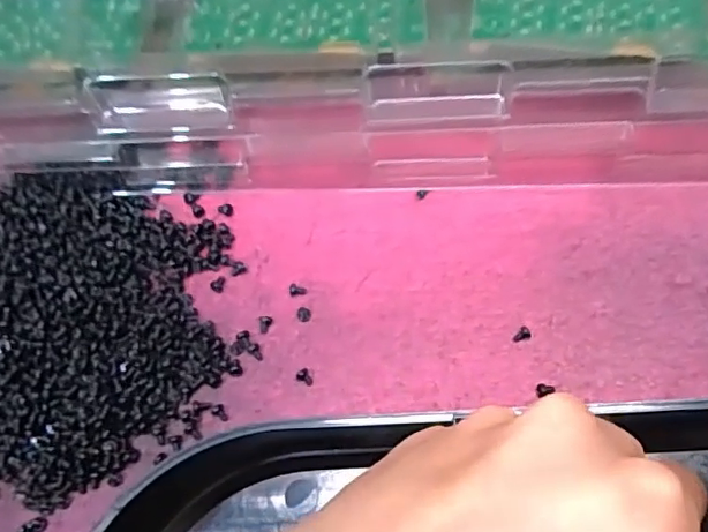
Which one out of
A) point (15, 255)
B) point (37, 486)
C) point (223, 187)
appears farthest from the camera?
point (223, 187)

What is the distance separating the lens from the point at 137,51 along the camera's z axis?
27.8 cm

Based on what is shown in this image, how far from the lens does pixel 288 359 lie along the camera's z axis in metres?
0.249

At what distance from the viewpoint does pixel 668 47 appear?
0.837 ft

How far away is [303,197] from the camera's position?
280 millimetres

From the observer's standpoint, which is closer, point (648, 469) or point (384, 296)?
point (648, 469)

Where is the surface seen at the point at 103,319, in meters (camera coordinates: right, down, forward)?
(-0.094, 0.021, 0.253)

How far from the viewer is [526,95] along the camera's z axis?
0.784 ft

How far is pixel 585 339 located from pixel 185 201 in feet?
0.556

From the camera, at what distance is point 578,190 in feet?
0.885

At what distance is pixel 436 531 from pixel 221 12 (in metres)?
0.233

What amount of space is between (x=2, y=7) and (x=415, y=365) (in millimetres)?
230

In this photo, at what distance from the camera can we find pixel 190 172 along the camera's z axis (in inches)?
11.26

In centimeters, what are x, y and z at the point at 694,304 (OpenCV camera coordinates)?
(13.0, 1.5, 24.5)

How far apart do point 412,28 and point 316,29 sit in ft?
0.125

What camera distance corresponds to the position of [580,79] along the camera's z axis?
0.785ft

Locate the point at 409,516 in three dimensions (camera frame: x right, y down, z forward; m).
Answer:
(0.012, 0.053, 0.133)

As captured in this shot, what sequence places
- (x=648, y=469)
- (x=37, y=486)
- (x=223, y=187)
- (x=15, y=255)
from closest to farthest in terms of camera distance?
(x=648, y=469) < (x=37, y=486) < (x=15, y=255) < (x=223, y=187)

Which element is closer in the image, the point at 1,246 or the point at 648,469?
the point at 648,469

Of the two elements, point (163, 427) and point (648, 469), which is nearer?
point (648, 469)

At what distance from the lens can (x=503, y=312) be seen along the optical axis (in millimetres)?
250

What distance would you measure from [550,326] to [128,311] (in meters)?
0.160

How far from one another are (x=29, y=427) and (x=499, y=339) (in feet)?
0.571
